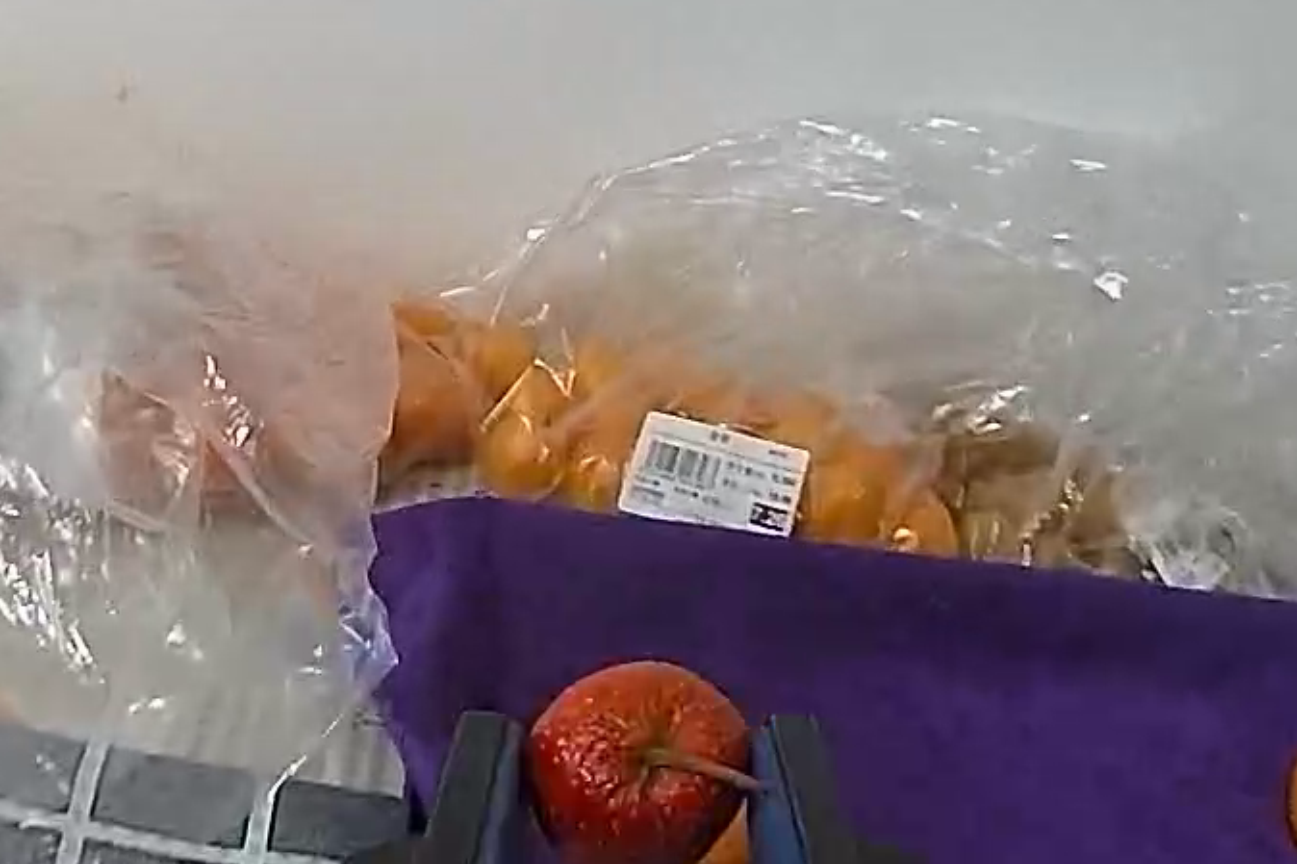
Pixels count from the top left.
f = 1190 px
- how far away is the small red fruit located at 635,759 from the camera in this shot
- 0.112 m
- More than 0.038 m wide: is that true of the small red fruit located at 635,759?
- no
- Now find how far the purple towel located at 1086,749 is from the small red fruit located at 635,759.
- 0.268 m
